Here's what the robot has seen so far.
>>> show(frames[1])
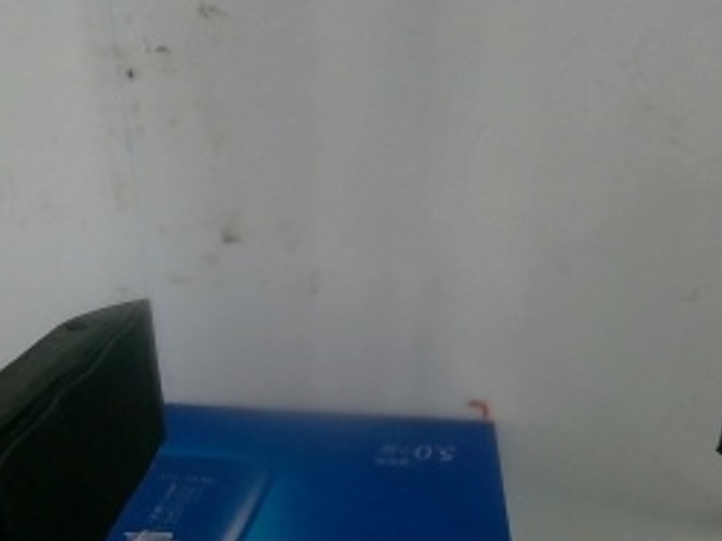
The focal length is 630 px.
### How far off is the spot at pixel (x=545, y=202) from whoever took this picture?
25.4 cm

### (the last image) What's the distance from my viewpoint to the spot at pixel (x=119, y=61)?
25.4 cm

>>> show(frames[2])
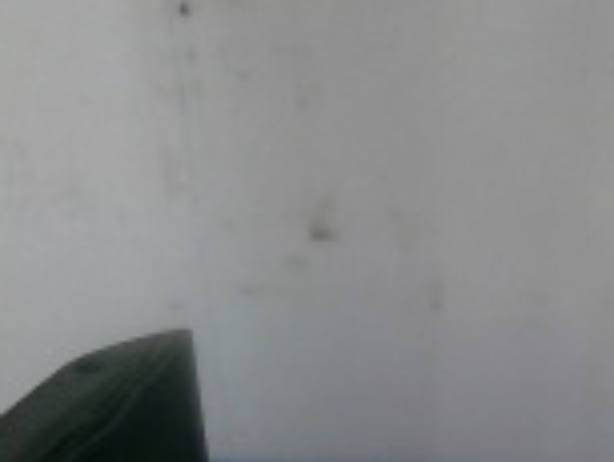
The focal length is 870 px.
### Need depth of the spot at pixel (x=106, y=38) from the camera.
28.7 cm

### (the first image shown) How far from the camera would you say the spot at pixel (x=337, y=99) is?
24.9 cm

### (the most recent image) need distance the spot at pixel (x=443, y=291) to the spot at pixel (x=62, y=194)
12.7 cm

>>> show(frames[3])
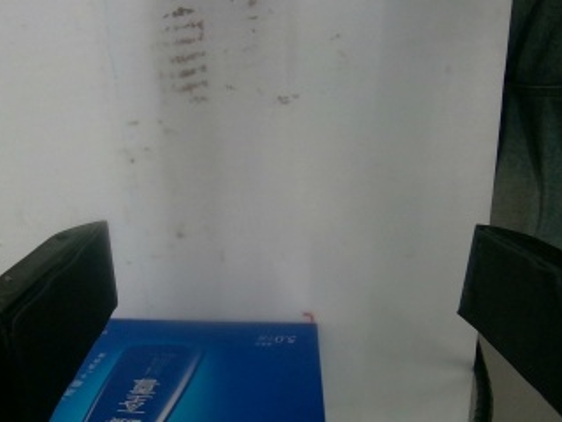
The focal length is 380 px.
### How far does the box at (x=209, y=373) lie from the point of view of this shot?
27.7 cm

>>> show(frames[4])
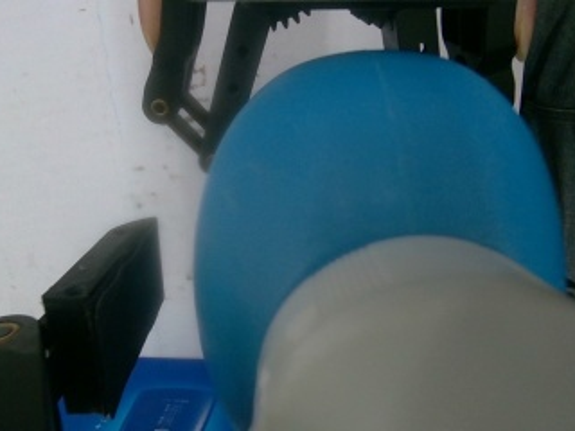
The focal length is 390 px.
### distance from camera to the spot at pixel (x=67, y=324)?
7.5 cm

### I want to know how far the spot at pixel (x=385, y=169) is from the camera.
7.7 cm

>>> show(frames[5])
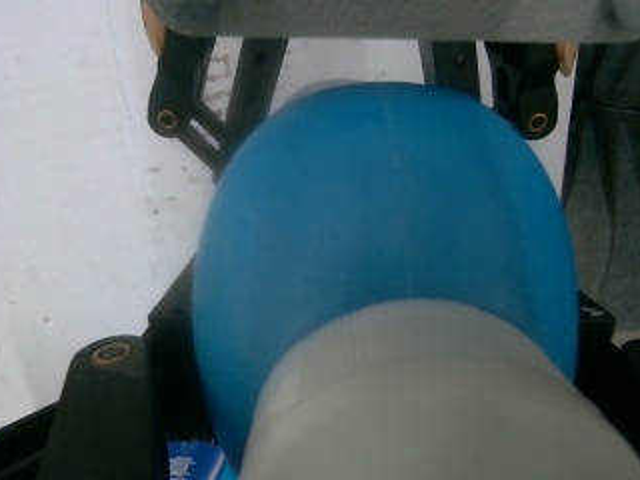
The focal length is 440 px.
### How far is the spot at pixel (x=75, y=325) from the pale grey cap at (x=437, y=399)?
39.3 cm

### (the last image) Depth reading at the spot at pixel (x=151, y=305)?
35.6 cm

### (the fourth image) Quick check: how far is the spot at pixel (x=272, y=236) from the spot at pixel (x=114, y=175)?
28.2 cm

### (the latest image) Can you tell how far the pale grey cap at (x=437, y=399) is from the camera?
5.0 cm

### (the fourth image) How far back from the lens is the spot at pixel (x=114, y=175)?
31.8 cm

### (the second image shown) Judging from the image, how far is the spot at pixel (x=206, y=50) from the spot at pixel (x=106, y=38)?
3.1 cm

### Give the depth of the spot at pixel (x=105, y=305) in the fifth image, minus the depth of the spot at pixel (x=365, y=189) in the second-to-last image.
28.3 cm

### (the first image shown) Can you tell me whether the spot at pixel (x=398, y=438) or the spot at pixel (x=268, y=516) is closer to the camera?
The spot at pixel (x=268, y=516)

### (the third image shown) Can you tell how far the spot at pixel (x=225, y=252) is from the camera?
33.6 cm

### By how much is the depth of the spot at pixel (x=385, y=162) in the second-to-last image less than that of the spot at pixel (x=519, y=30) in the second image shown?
16.9 cm

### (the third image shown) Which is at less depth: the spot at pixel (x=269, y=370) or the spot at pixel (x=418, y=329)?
The spot at pixel (x=269, y=370)

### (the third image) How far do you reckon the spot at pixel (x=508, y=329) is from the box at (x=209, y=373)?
23.7 cm

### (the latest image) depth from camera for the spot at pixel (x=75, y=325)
36.8 cm

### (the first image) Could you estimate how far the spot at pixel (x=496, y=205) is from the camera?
25.6 cm

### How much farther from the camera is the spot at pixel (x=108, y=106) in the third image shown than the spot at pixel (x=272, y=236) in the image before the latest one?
23.0 cm

